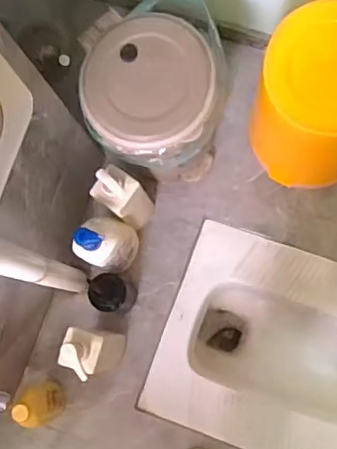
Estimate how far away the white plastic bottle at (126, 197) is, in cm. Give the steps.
Edges: (95, 174), (152, 215)
Actual span ≈ 13.1 cm
Apparent span = √((152 − 95)² + (215 − 174)²) = 70 px
Focal length ≈ 570 px
Depth = focal length × actual span ÷ apparent span = 570 × 13.1 ÷ 70 = 106.7 cm
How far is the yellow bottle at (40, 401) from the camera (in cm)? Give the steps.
Edges: (11, 404), (65, 404)
Actual span ≈ 10.4 cm
Apparent span = 65 − 11 = 54 px
Depth = focal length × actual span ÷ apparent span = 570 × 10.4 ÷ 54 = 109.8 cm
